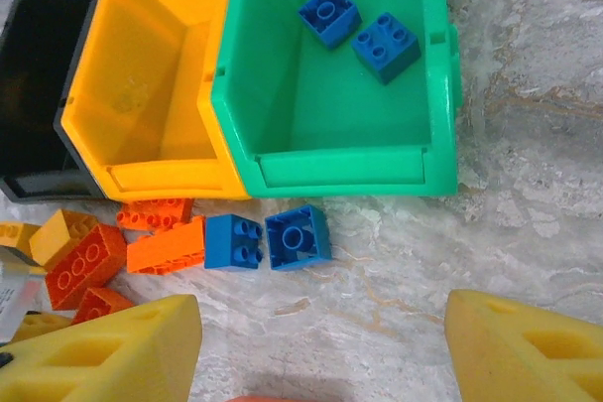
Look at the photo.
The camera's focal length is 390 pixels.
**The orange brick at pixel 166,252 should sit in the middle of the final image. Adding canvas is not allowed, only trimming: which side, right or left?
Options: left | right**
right

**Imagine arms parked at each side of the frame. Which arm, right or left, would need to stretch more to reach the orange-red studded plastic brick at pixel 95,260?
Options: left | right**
right

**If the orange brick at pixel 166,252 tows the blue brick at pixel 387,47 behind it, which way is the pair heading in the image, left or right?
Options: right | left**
left

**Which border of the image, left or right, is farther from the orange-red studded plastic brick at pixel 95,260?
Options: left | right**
right

